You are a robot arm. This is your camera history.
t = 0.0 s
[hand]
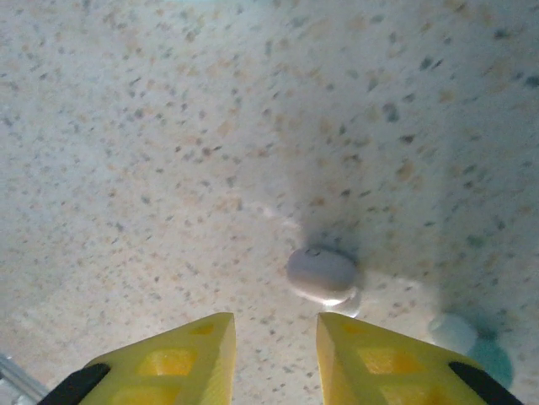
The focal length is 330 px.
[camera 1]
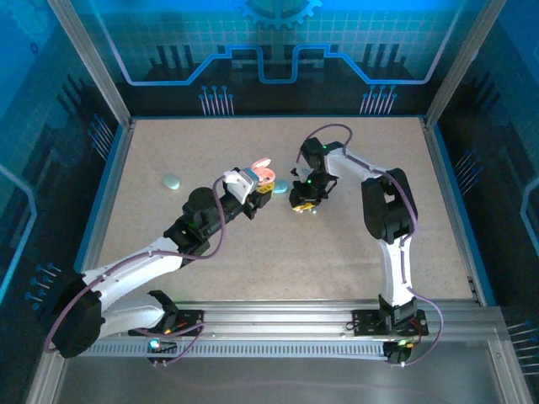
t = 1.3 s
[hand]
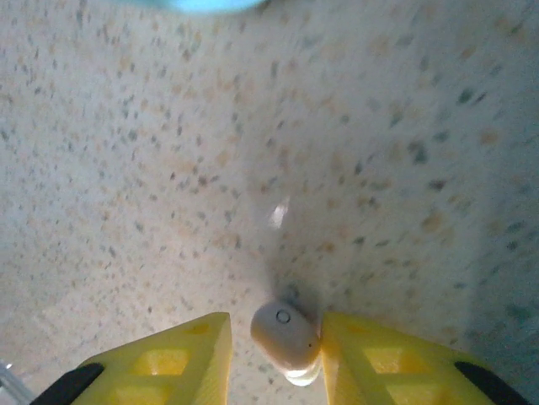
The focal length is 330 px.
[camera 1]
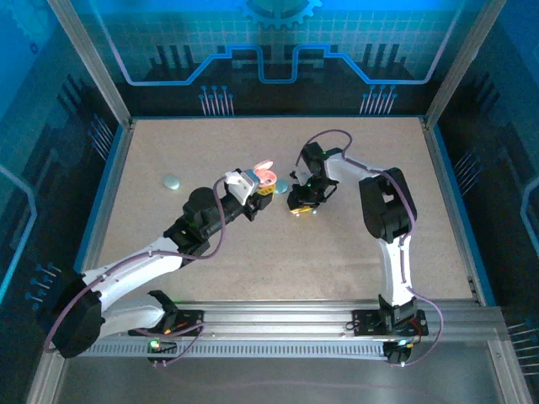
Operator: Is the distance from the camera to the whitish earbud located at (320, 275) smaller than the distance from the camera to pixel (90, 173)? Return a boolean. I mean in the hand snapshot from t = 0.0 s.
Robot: True
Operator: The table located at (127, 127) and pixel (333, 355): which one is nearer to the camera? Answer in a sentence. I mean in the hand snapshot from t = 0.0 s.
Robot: Pixel (333, 355) is closest.
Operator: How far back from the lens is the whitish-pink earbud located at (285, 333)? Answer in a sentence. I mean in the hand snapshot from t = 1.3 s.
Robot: It's roughly 9.2 cm from the lens.
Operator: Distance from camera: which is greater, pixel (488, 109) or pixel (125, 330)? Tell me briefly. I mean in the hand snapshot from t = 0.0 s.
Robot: pixel (125, 330)
